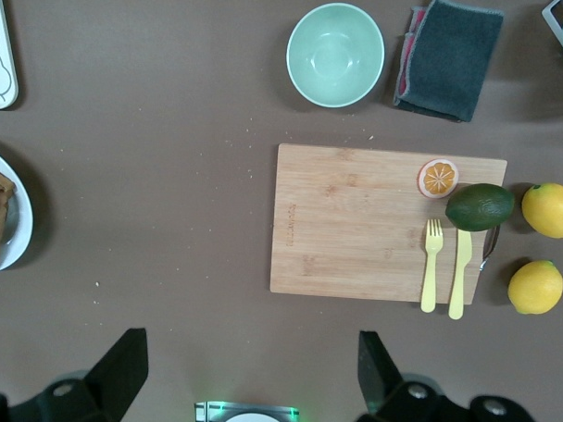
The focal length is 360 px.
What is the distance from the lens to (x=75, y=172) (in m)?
0.54

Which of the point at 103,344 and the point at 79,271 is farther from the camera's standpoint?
the point at 103,344

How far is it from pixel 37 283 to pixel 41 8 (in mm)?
426

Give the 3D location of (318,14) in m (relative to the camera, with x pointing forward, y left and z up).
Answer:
(0.426, -0.044, 0.236)

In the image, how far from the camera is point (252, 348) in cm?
63.0

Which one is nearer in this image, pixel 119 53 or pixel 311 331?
pixel 119 53

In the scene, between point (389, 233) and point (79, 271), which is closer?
point (389, 233)

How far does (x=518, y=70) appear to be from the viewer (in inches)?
19.10

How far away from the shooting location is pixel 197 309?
1.998 ft

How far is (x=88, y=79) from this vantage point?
1.646ft

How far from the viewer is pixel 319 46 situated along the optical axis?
467 mm

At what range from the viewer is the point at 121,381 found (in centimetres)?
12.5

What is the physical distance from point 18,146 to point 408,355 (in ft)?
2.35

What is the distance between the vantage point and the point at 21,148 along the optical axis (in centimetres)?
53.4

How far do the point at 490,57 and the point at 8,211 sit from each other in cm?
72.6

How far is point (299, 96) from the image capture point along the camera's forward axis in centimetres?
50.3

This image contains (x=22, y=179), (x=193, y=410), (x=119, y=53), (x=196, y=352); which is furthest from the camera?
(x=193, y=410)

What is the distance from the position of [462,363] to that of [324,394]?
251 millimetres

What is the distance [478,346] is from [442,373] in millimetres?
79

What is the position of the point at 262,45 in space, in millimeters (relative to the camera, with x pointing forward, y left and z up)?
(484, 26, 225)

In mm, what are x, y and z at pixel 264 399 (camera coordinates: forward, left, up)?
(663, 32, -350)

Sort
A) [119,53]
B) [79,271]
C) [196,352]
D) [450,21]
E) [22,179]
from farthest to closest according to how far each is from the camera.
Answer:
[196,352]
[79,271]
[22,179]
[119,53]
[450,21]

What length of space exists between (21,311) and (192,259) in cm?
32.6
